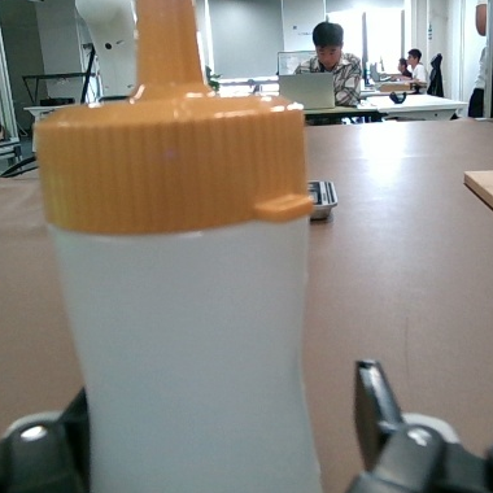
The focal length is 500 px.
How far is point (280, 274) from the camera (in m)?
0.090
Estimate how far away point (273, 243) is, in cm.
8.7
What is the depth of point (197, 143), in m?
0.077
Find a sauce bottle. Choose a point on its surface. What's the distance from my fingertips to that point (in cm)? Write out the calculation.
Where the fingertips would meet: at (246, 379), depth: about 16.4 cm
Sauce bottle: at (187, 312), depth: about 8.3 cm
Forward = object depth - fingertip depth = 8.3 - 16.4 = -8.1 cm
Right of the fingertips: about -0.4 cm
Down from the fingertips: about -4.1 cm
Total distance = sqrt(forward^2 + right^2 + down^2) = sqrt((-8.1)^2 + (-0.4)^2 + (-4.1)^2) = 9.1 cm
